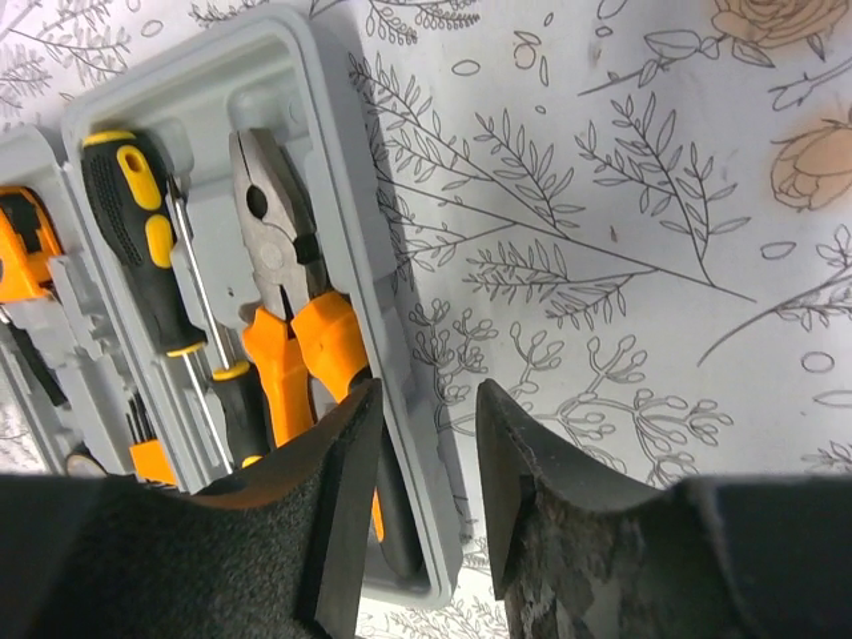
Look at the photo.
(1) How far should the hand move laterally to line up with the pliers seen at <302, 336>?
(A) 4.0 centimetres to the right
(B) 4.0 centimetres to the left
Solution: B
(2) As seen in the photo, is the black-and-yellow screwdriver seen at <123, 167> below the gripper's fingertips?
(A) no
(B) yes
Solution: A
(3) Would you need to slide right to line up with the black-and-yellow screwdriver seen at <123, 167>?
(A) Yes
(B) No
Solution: B
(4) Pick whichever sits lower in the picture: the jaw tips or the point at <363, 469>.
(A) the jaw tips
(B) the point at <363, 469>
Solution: B
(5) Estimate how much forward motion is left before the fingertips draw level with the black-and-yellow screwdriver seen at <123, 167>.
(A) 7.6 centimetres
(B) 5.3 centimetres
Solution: A
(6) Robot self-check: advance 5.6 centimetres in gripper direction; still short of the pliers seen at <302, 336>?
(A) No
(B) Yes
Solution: A
